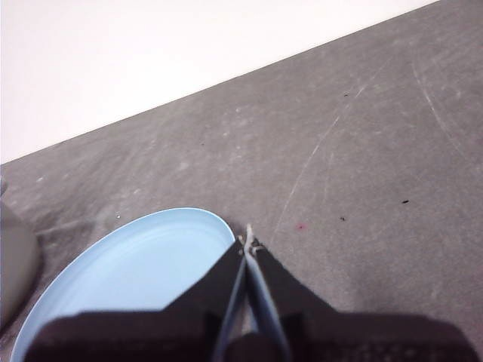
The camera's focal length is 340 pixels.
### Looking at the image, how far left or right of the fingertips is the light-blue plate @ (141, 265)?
Left 10.3 centimeters

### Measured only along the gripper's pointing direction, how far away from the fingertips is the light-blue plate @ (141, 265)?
16.4 centimeters

